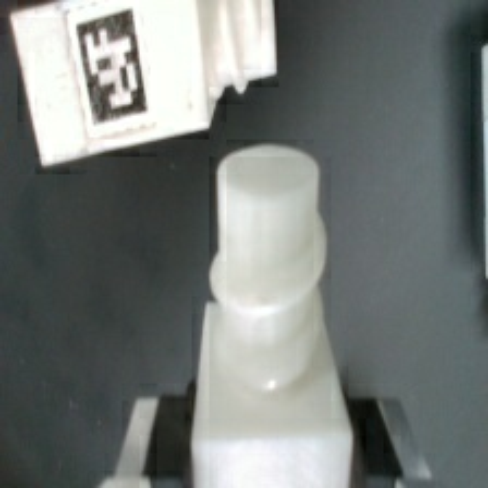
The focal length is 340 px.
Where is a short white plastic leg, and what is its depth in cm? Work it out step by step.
Pixel: (101, 75)
Edges: (28, 89), (273, 36)
Span in the image = √((273 − 28)² + (89 − 36)²) = 251 px
Physical span ≈ 8.6 cm
Distance = focal length × physical span / span in the image = 340 × 8.6 / 251 = 11.6 cm
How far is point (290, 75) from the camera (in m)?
0.149
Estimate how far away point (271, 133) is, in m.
0.155
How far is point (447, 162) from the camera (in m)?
0.156
